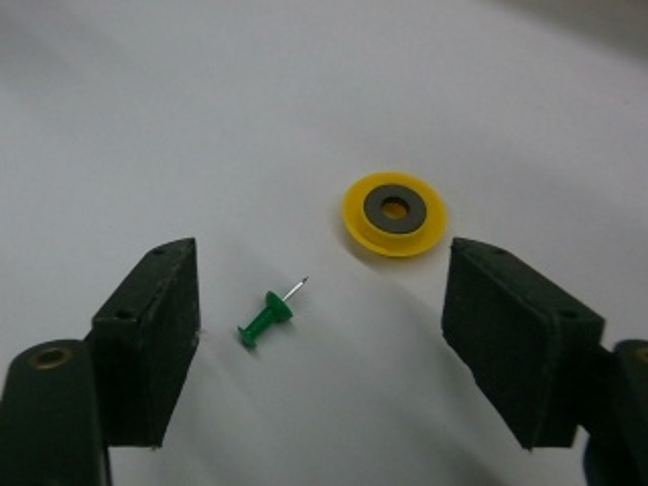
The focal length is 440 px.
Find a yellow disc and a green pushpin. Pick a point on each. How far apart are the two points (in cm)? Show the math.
Yellow disc: pixel (393, 210), depth ~ 12.7 cm
Green pushpin: pixel (277, 314), depth ~ 11.2 cm
Offset in the image plane ~ 4.3 cm
Depth offset = 12.7 - 11.2 = 1.5 cm
Distance = sqrt(offset in the image plane**2 + depth offset**2) = sqrt(4.3**2 + 1.5**2) = 4.6 cm
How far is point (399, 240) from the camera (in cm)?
11.9
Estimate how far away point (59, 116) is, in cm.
15.9
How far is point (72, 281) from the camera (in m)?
0.122
